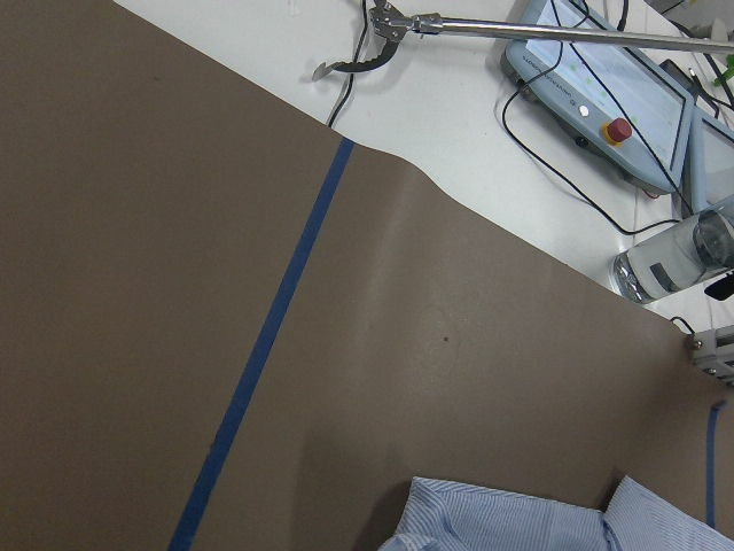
Q1. how far away is the point at (273, 515) from the camera in this shot
Measure in cm.
A1. 29.4 centimeters

Q2. Which object has the greater depth, the point at (500, 468) or the point at (63, 157)?
A2. The point at (500, 468)

Q3. Using depth, how far is the point at (690, 82) from the point at (220, 126) in cm?
A3. 82.6 centimeters

Q4. Of the point at (690, 82) and the point at (186, 129), is the latter farther from the camera? Yes or no?
A4. No

